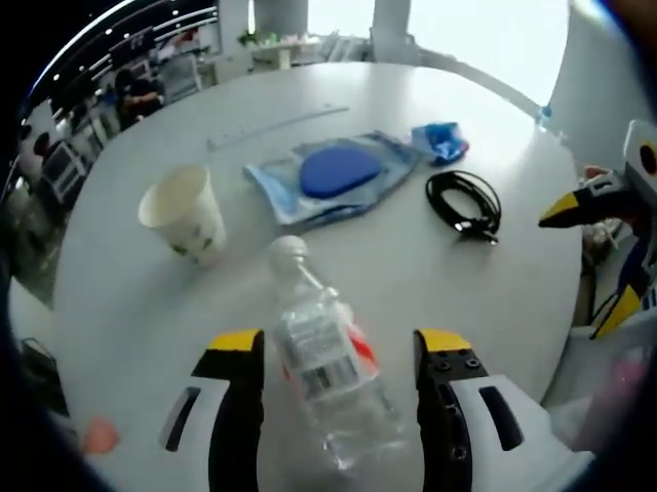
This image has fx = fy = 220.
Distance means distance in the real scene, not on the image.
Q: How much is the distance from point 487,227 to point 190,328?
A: approx 33.1 centimeters
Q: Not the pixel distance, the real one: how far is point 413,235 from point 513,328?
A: approx 15.6 centimeters
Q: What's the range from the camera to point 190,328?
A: That's 14.9 centimeters.
